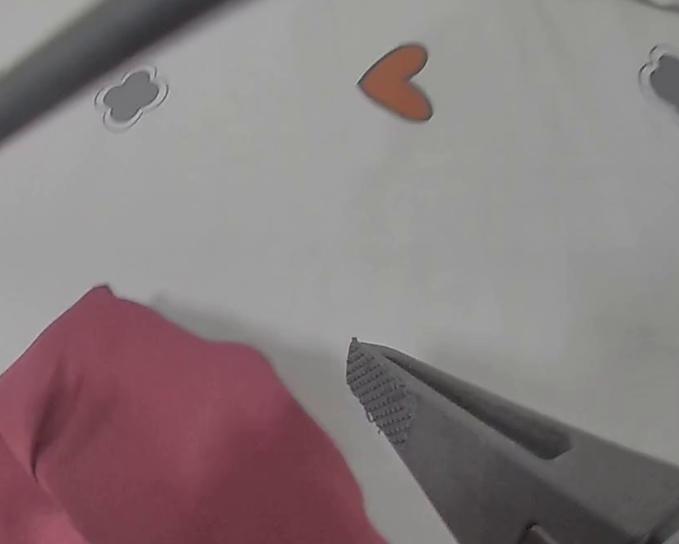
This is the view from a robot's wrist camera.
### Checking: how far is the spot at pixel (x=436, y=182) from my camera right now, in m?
0.176 meters

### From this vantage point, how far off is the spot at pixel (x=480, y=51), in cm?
19.5 centimeters

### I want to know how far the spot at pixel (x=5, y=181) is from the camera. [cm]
19.3 centimeters

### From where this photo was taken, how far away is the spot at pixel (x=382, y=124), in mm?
187 millimeters

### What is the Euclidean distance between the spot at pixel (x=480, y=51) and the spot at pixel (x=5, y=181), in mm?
270 millimeters

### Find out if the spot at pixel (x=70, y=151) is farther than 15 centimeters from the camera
yes

